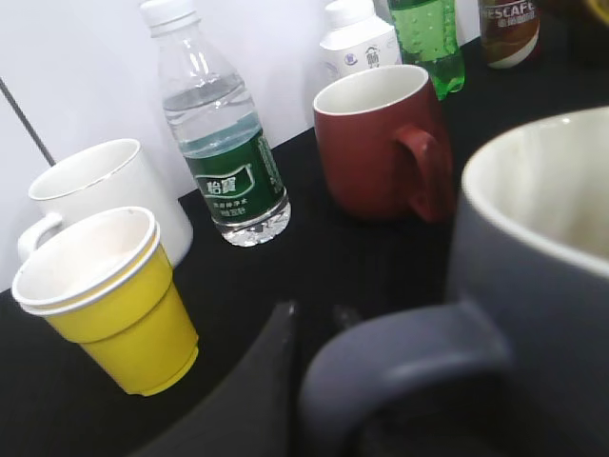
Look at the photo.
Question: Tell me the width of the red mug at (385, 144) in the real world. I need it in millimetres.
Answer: About 81 millimetres

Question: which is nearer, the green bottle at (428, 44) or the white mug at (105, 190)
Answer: The white mug

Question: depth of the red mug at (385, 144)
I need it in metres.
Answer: About 0.277 metres

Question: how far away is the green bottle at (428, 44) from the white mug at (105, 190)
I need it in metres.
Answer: About 0.313 metres

